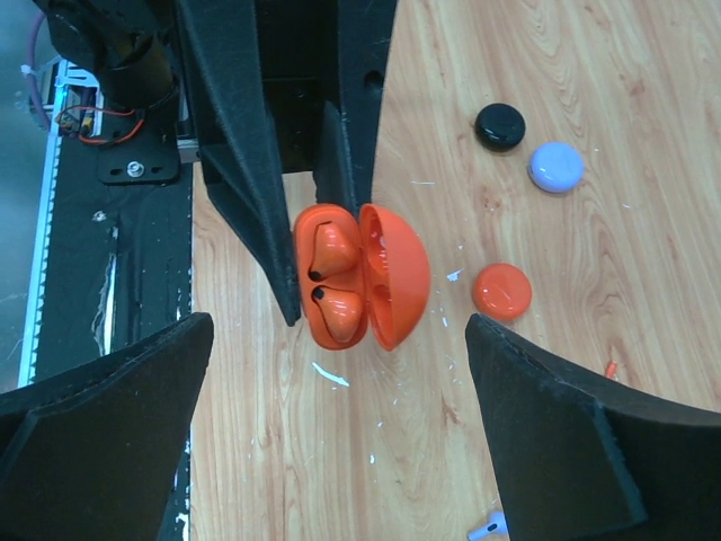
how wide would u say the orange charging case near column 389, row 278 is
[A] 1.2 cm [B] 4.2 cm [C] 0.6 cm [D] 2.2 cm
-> [B] 4.2 cm
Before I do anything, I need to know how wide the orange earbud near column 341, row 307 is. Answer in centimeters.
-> 1.4 cm
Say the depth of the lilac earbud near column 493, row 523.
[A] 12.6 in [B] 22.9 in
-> [A] 12.6 in
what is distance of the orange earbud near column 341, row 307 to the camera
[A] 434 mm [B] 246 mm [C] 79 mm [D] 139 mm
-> [D] 139 mm
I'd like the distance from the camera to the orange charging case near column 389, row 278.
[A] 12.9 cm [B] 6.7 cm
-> [A] 12.9 cm
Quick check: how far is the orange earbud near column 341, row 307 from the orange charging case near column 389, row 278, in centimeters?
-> 2.0 cm
